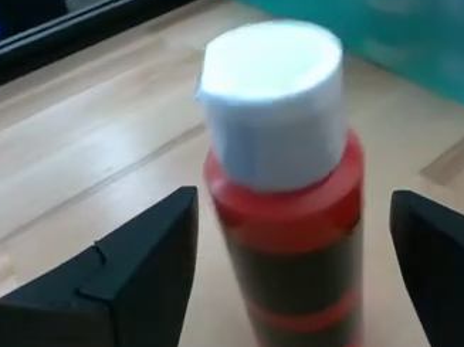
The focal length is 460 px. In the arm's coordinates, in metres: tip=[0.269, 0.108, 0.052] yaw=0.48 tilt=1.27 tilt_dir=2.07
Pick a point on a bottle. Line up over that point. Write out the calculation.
Bottle: pixel (283, 238)
Where the gripper would land: (296, 207)
Error right in the picture ≈ -0.004 m
Error up in the picture ≈ -0.021 m
Picture right, in the arm's axes = (cos(yaw), sin(yaw)) = (cos(0.48), sin(0.48)) = (0.887, 0.462)
Picture up, in the arm's axes = (-sin(yaw), cos(yaw)) = (-0.462, 0.887)
Move = error right × picture right + error up × picture up = -0.004 × (0.887, 0.462) + (-0.021) × (-0.462, 0.887) = (0.006, -0.020) m
New position = tip + move = (0.269, 0.108) + (0.006, -0.020) = (0.275, 0.088) m
Distance to move = √(0.006² + (-0.020)²) = 0.021 m
Lined up to begin with (within 0.02 m)? 0.021 ≥ 0.02, so no
